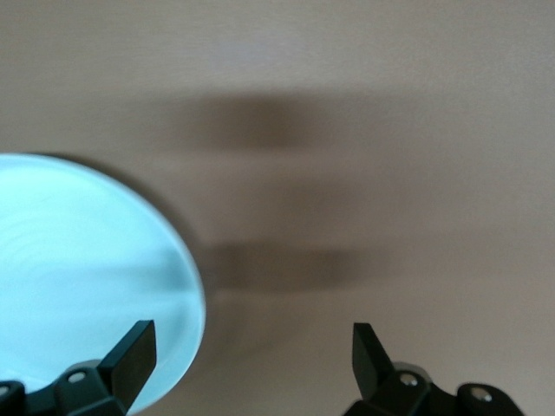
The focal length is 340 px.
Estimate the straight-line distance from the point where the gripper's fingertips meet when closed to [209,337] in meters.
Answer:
0.083

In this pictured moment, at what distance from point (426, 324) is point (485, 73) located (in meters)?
0.167

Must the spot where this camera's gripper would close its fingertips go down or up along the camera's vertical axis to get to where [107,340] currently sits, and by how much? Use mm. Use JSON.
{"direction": "down", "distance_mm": 29}

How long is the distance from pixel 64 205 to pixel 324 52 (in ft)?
0.562

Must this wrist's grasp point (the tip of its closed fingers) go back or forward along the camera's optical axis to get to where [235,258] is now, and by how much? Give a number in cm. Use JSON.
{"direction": "forward", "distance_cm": 5.0}

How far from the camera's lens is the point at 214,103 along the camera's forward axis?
18.3cm

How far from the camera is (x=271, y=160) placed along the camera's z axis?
195 mm

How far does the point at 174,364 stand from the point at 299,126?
179 mm

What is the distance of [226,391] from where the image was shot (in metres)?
0.248

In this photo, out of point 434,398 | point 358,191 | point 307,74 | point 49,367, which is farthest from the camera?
point 49,367

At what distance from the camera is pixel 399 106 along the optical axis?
0.619 ft

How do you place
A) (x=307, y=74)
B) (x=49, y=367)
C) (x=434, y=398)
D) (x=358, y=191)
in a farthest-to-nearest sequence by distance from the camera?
(x=49, y=367)
(x=358, y=191)
(x=307, y=74)
(x=434, y=398)

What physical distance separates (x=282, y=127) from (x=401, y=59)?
0.074m

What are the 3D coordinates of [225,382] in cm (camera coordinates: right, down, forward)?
(-4.0, 12.7, 24.5)

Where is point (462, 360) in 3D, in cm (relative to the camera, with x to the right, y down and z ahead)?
(13.8, 11.4, 25.1)

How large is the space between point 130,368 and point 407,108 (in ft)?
0.607

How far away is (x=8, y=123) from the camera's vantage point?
18.1cm

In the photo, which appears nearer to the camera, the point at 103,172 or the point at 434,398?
the point at 434,398

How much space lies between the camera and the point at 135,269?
0.210 meters

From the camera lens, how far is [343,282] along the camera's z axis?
22.3cm

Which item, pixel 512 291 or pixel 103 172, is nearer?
pixel 103 172

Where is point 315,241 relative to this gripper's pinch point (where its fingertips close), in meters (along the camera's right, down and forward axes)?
(0.033, -0.039, 0.049)

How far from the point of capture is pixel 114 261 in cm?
20.7

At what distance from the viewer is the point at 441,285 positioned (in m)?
0.228

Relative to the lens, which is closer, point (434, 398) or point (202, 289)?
point (434, 398)

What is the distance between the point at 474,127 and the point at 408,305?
0.123 metres

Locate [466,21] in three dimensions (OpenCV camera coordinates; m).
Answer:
(0.099, -0.100, 0.177)
